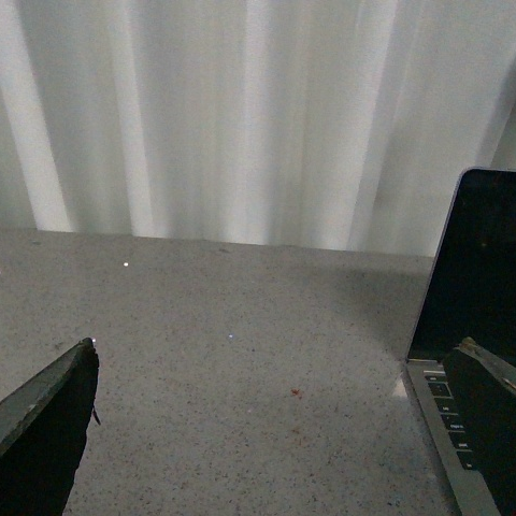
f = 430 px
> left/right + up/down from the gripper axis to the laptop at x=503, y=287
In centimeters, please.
right by 23.5 and down by 14.1
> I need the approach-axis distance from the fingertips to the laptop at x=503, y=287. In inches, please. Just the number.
9.6
